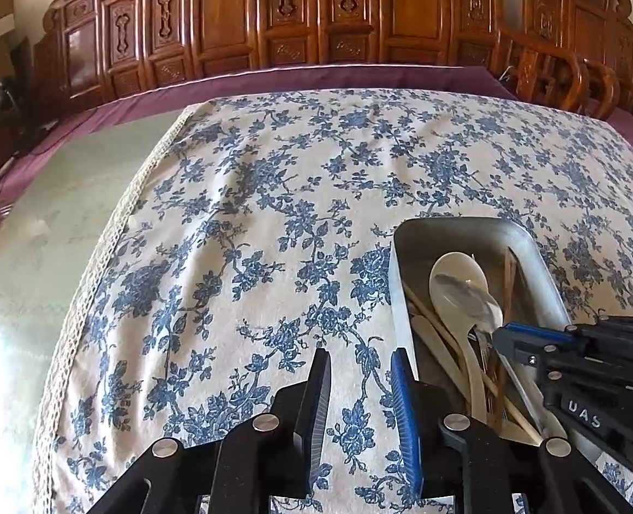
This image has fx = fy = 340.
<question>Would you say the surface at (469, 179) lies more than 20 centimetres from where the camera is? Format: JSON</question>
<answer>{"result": true}</answer>
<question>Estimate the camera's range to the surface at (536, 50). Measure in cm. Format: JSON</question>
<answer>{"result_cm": 72.2}</answer>
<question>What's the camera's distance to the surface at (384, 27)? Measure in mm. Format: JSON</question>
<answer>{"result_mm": 1004}</answer>
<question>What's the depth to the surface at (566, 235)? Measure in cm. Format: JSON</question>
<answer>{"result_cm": 30.9}</answer>
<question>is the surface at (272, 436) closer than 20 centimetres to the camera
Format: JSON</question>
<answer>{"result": true}</answer>
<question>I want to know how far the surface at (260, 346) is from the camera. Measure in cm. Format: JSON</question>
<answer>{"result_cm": 25.5}</answer>
